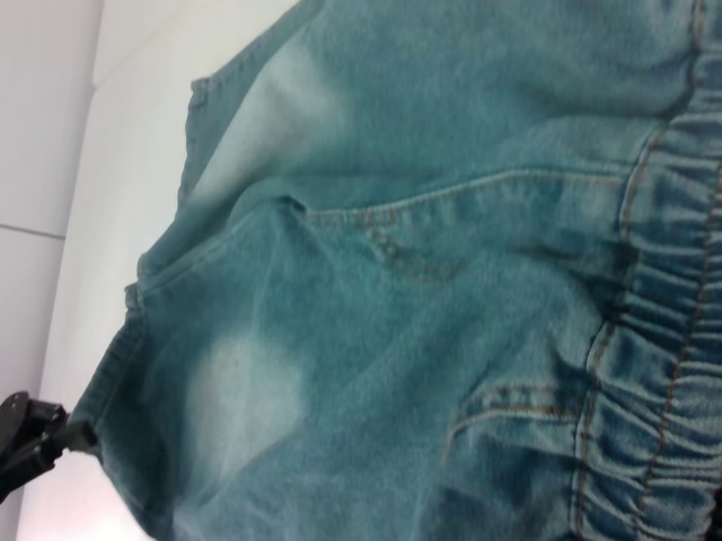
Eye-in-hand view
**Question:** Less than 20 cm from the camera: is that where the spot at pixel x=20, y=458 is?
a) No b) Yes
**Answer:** a

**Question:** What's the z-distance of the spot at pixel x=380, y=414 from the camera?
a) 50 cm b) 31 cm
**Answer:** b

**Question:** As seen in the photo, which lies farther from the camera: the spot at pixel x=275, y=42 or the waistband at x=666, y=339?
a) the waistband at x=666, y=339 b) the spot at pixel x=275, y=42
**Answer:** b

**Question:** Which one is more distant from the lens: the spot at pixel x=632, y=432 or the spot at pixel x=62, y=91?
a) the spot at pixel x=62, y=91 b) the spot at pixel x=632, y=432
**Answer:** a

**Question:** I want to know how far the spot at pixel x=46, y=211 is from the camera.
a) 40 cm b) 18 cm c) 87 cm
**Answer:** c

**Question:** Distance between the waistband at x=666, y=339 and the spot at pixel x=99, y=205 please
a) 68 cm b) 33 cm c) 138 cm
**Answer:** a

